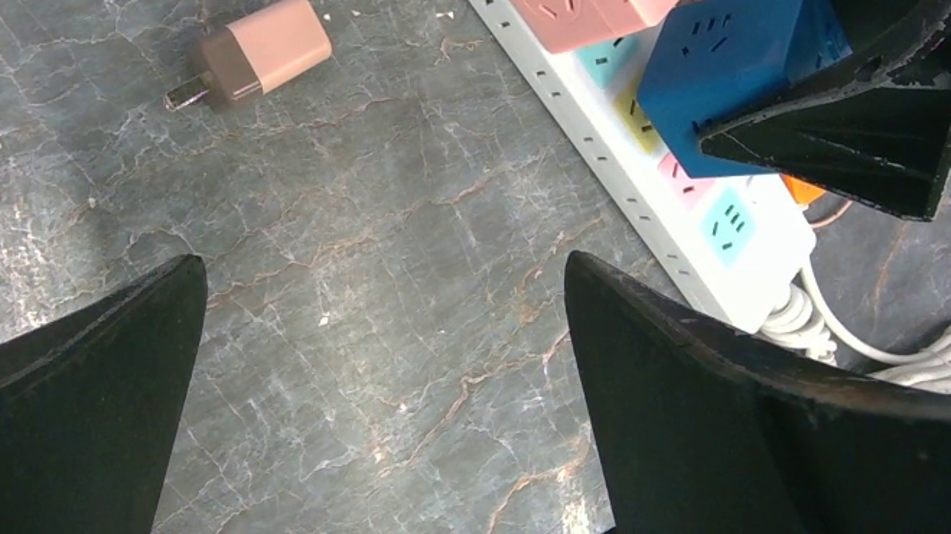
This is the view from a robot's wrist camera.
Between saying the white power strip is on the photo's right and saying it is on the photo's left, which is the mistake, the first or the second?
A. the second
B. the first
A
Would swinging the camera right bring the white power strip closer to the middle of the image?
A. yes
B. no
A
